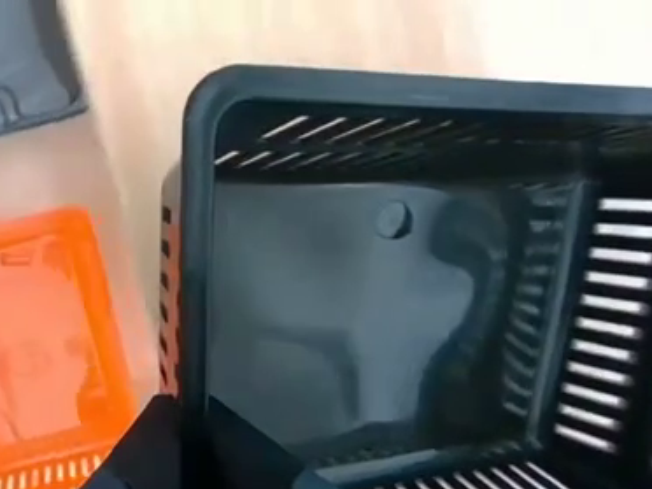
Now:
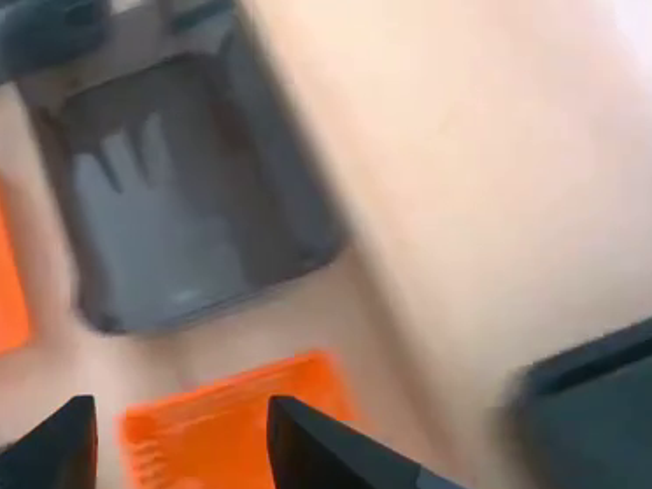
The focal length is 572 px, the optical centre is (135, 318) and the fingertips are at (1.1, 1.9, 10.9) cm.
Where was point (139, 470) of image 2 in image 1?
out of view
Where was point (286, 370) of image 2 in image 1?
[44, 227]
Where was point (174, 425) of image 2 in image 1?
out of view
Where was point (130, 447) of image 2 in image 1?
out of view
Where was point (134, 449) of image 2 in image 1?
out of view
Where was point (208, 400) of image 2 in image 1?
out of view
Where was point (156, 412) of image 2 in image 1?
out of view
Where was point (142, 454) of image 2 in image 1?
out of view
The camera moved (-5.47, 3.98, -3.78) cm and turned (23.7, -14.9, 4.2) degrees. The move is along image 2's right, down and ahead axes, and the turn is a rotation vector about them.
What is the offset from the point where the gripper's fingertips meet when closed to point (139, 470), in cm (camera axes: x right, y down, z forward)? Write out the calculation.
Same point in image 1: out of view, so can't triangulate
Depth ≈ 28.9 cm
Right of the camera = (x - centre x) · depth / focal length = (139 - 135) · 28.9 / 572 = 0.2 cm
Down from the camera = (y - centre y) · depth / focal length = (470 - 318) · 28.9 / 572 = 7.7 cm
From the fingertips = (right, down, depth) - fingertips = (0.2, 7.7, 28.9) - (1.1, 1.9, 10.9) = (-0.9, 5.8, 18.0) cm
Would the fingertips close on that exact spot? no
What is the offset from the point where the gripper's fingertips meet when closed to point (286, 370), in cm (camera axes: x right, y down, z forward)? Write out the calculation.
Same point in image 1: (44, 227)
Lens distortion: small
Without the rotation = (44, 227) rotated by (-23.7, 14.9, -4.2) degrees = (198, 470)
Disparity in y = 470 - 370 = 100 px
Pixels from centre = 470 - 318 = 152 px
Depth = (focal length · move down - pixels from centre · move ahead) / disparity = (572 · 3.98 - 152 · (-3.78)) / 100 = (2276.56 - (-574.56)) / 100 = 2851.12 / 100 = 28.5 cm
Right of the camera = (x - centre x) · depth / focal length = (286 - 135) · 28.5 / 572 = 7.5 cm
Down from the camera = (y - centre y) · depth / focal length = (370 - 318) · 28.5 / 572 = 2.6 cm
From the fingertips = (right, down, depth) - fingertips = (7.5, 2.6, 28.5) - (1.1, 1.9, 10.9) = (6.4, 0.7, 17.6) cm
Would the fingertips close on that exact spot? no
